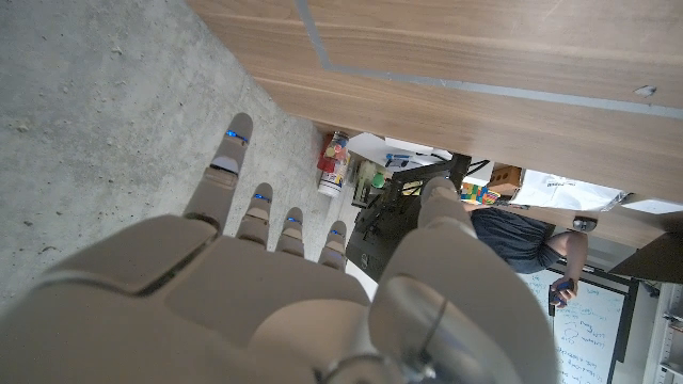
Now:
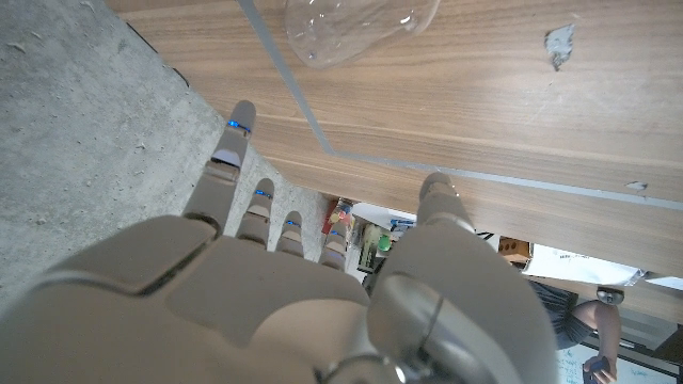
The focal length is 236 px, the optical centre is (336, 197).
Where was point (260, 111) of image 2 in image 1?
[250, 14]
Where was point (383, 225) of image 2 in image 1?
[378, 161]
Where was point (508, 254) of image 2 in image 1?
[498, 184]
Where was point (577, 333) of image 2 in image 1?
[548, 259]
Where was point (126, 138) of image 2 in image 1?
[98, 38]
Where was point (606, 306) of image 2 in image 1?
[578, 235]
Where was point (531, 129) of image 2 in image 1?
[552, 21]
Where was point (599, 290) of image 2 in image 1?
[575, 219]
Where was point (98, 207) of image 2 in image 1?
[82, 118]
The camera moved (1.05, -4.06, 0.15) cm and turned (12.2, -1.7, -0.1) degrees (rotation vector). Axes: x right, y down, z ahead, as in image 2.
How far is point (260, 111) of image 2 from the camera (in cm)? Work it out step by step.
Match in image 1: (250, 14)
Lens distortion: small, but non-square pixels can throw off triangulation
Estimated depth ~ 41.2 cm
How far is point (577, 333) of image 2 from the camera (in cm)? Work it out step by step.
Match in image 1: (548, 259)
Lens distortion: small, but non-square pixels can throw off triangulation
Estimated depth ~ 122.2 cm
